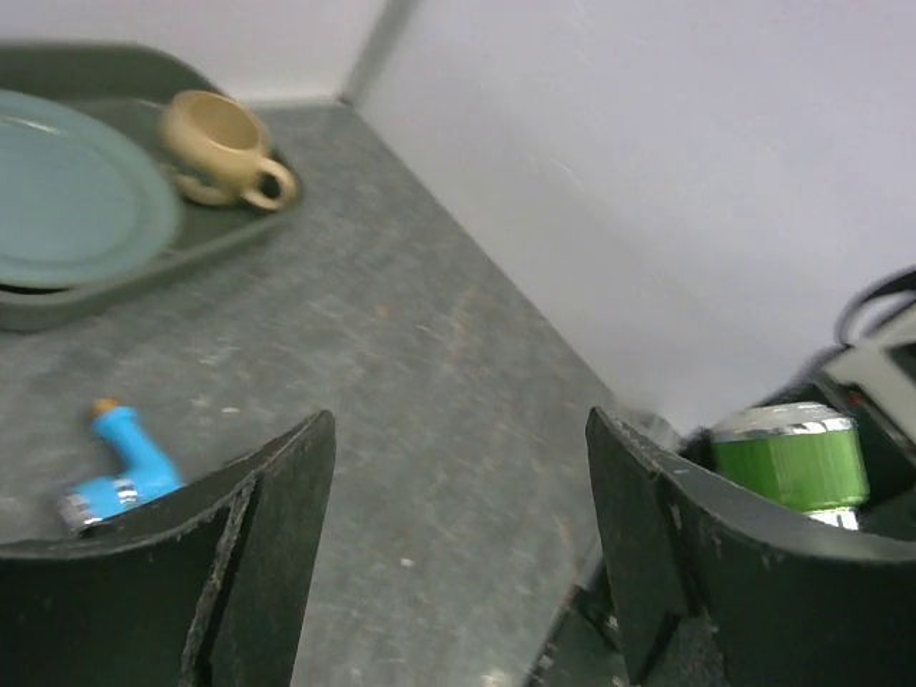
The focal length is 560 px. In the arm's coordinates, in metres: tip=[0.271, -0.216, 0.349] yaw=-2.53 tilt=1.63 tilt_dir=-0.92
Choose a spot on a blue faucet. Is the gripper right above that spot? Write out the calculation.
Blue faucet: at (150, 475)
Spot straight below the gripper: (173, 681)
Error right in the image: about -0.061 m
Error up in the image: about 0.113 m
Image right, in the arm's axes = (cos(yaw), sin(yaw)) = (cos(-2.53), sin(-2.53)) = (-0.819, -0.574)
Image up, in the arm's axes = (-sin(yaw), cos(yaw)) = (0.574, -0.819)
Move = error right * image right + error up * image up = -0.061 * (-0.819, -0.574) + 0.113 * (0.574, -0.819) = (0.115, -0.058) m
Target = tip + move = (0.271, -0.216) + (0.115, -0.058) = (0.386, -0.274) m
Length of the move = sqrt(0.115^2 + (-0.058)^2) = 0.129 m
Lined up (within 0.02 m)? 0.129 >= 0.02, so no
